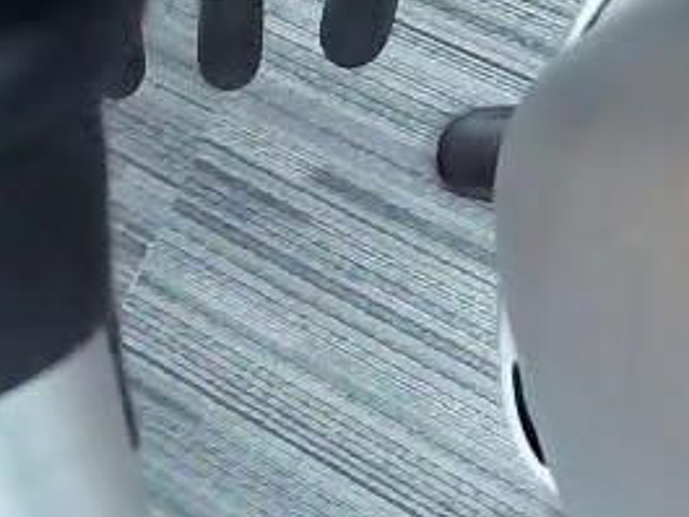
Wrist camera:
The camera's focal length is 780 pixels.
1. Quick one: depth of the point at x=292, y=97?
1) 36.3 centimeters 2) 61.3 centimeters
2)
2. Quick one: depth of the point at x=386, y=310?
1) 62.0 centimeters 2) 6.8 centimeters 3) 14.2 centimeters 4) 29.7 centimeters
1)
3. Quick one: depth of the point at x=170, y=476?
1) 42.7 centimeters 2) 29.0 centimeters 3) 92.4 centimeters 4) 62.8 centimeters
4)
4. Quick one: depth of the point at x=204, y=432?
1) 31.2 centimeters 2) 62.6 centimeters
2)
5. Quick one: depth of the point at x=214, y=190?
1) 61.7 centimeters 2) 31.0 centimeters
1)
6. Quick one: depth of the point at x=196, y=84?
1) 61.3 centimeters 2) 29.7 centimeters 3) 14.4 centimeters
1)
